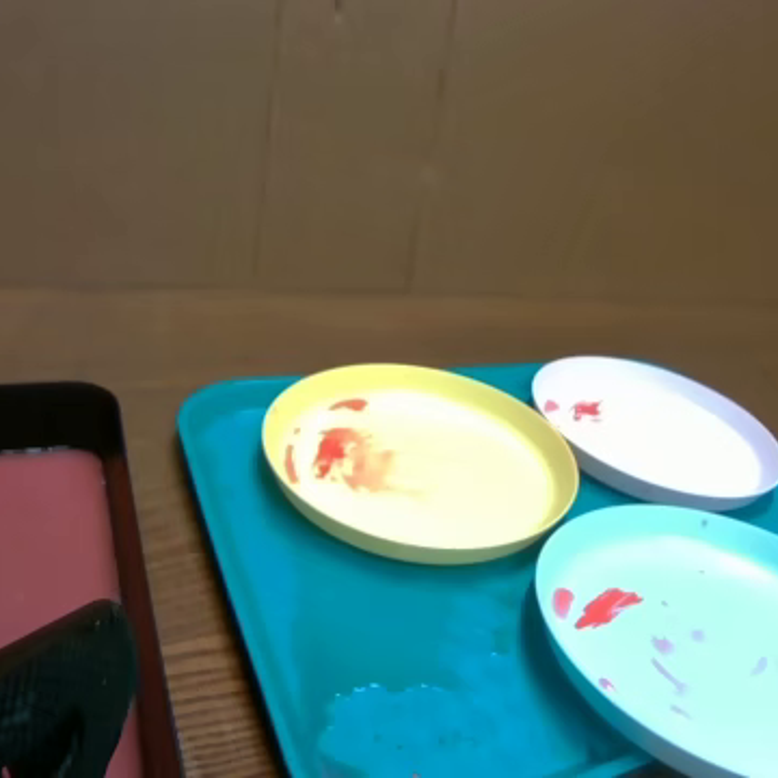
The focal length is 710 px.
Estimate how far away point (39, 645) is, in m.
0.076
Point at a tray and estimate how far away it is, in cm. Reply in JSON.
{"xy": [413, 681], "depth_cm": 29.2}
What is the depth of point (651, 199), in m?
0.759
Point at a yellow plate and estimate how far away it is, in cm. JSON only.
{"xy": [426, 467], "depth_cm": 42.1}
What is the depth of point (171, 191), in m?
0.547
